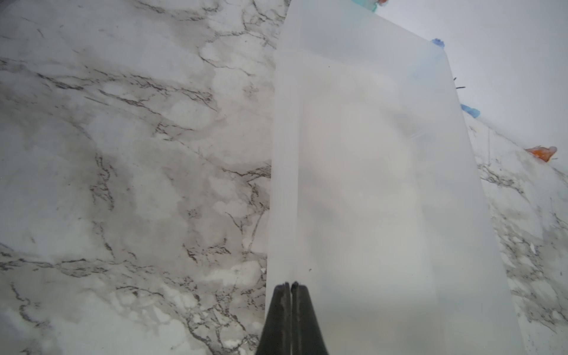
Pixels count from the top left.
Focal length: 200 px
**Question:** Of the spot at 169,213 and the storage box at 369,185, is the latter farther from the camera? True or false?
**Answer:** true

